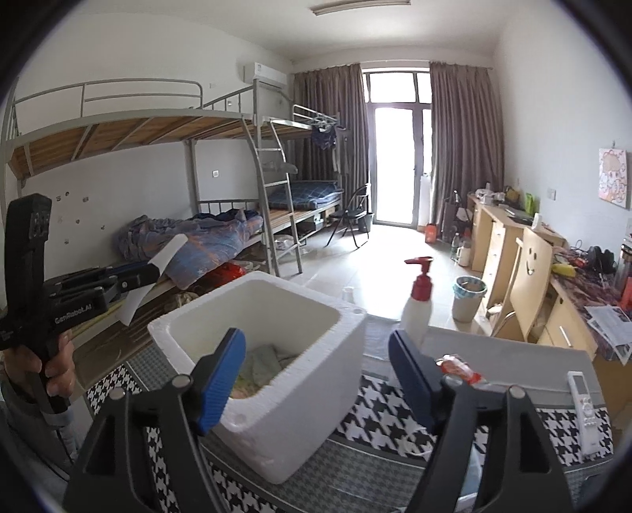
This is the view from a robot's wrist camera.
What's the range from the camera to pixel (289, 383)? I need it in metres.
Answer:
0.161
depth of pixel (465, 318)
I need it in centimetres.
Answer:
152.1
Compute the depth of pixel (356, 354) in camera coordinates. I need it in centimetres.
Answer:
23.9
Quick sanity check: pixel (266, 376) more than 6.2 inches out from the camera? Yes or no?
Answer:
Yes.
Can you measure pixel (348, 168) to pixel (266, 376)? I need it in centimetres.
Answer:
374.0
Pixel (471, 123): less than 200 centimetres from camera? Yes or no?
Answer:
No.
